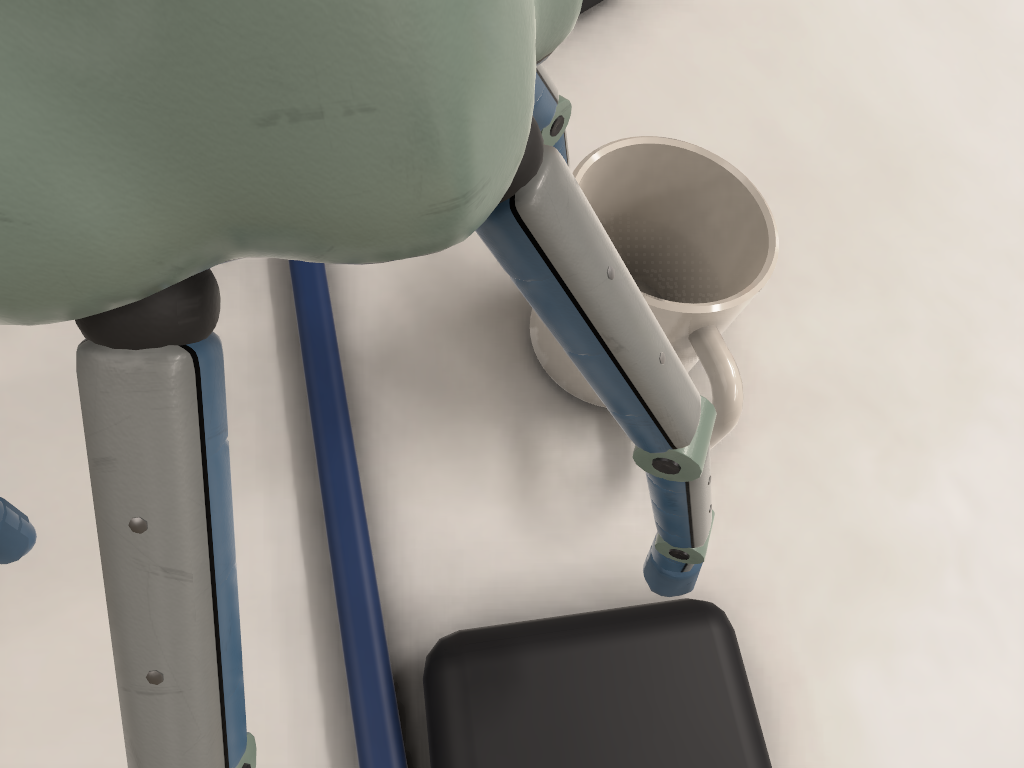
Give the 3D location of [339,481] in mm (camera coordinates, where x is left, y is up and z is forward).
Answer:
(68, -38, 277)

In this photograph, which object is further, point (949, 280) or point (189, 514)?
point (949, 280)

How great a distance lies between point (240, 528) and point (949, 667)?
30.0 centimetres

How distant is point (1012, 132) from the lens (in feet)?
1.530

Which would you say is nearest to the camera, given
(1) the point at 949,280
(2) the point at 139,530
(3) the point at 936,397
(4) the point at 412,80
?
(4) the point at 412,80

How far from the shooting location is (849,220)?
0.406 m

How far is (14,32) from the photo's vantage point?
5.2cm

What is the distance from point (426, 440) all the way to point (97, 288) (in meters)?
0.243

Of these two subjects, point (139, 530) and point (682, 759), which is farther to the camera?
point (682, 759)

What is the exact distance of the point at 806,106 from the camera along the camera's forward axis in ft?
1.464

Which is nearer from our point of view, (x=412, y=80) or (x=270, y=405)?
(x=412, y=80)

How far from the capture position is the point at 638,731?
0.785 ft

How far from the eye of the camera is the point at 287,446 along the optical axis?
0.296m

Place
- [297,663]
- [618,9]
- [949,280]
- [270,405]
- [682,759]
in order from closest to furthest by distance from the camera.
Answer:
[682,759] < [297,663] < [270,405] < [949,280] < [618,9]

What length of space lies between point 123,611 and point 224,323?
9.96 inches

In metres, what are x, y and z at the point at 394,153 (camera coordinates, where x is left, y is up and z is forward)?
(0.011, 0.021, 0.064)

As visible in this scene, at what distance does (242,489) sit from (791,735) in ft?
0.784

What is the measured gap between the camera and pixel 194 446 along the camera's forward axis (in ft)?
0.263

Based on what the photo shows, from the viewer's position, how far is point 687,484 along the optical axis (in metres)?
0.142

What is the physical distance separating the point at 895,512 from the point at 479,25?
33.2 cm

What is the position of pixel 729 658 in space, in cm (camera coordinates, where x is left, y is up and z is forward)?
(-7.9, -10.0, 25.6)

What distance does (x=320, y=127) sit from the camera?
61 millimetres

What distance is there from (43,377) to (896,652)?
0.376 metres
